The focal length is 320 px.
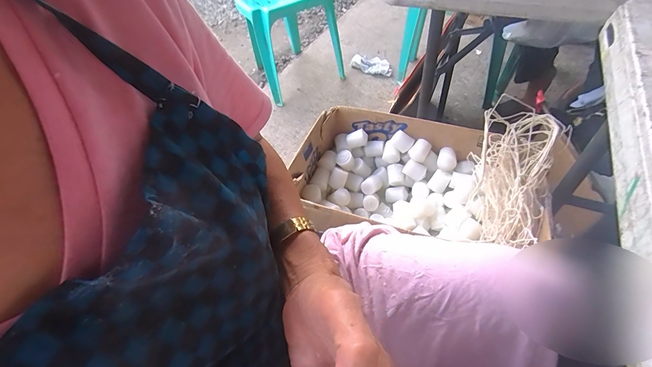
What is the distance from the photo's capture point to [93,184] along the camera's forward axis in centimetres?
13.7

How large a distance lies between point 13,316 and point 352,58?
6.145 ft

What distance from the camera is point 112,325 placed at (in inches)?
5.73

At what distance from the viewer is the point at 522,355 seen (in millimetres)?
304

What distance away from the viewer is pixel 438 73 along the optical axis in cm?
82.3

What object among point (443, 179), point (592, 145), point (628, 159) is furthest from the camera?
point (443, 179)

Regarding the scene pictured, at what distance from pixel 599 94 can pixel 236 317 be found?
3.968 feet

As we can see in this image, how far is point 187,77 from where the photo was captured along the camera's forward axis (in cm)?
19.5

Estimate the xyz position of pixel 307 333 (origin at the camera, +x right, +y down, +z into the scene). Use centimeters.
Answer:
(-1.3, 10.3, 22.0)

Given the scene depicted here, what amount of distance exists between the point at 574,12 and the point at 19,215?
642 mm

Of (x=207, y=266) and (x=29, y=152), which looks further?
(x=207, y=266)

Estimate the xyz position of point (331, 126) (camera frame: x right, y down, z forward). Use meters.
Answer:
(0.013, -0.136, 0.759)

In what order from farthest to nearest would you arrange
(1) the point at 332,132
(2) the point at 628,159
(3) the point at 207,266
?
(1) the point at 332,132, (2) the point at 628,159, (3) the point at 207,266

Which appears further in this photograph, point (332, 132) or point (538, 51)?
point (538, 51)

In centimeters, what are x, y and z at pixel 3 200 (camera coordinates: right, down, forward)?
(-11.5, 0.6, 11.5)

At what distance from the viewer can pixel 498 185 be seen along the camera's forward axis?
1.935ft

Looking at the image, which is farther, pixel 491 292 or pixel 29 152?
pixel 491 292

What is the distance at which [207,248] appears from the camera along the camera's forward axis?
0.559ft

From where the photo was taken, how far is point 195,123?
18.9cm

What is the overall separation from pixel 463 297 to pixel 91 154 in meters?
0.32

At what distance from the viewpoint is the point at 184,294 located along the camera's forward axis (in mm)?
175

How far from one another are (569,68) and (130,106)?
1968 mm

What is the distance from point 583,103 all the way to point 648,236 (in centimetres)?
102.0
